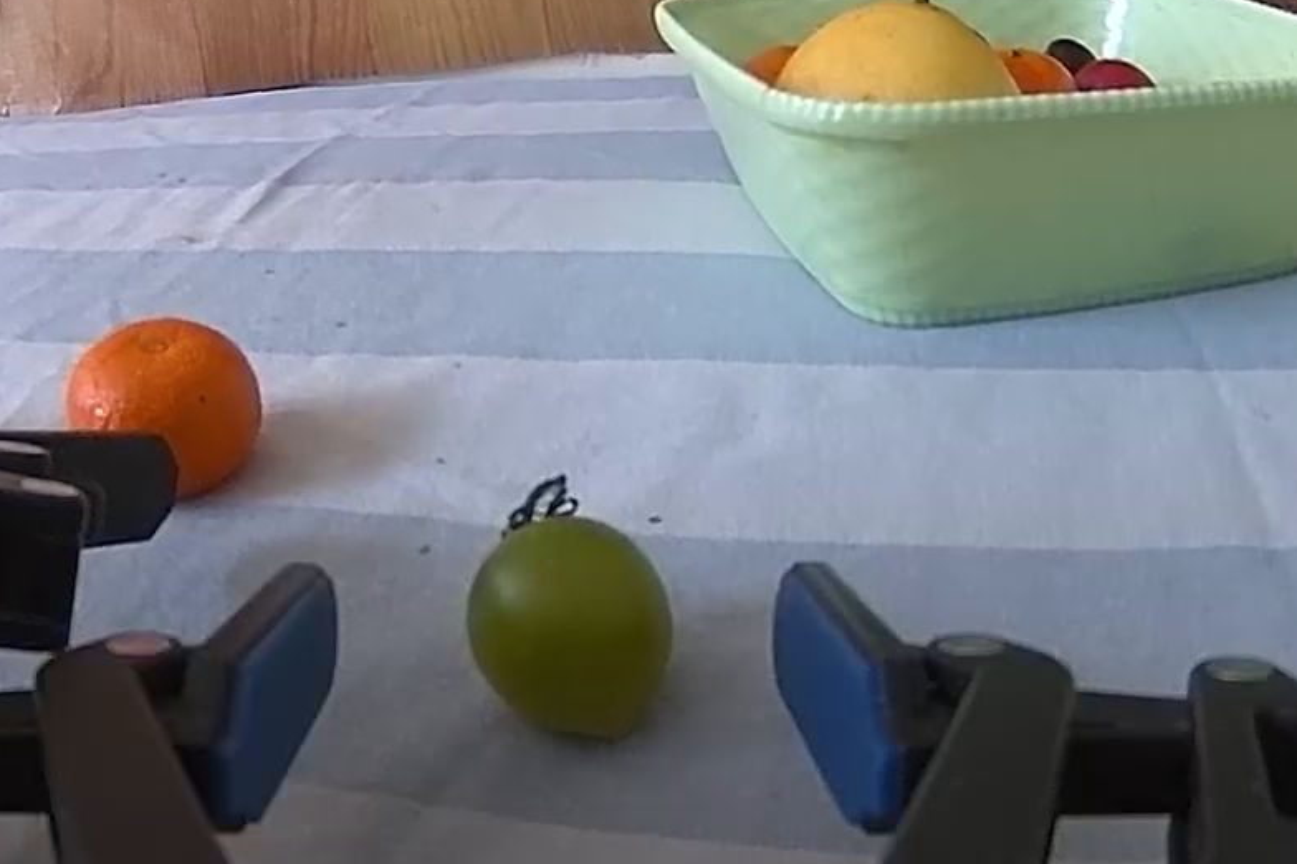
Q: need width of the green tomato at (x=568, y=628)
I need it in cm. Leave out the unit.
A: 2.8
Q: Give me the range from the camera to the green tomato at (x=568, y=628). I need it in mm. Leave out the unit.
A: 158
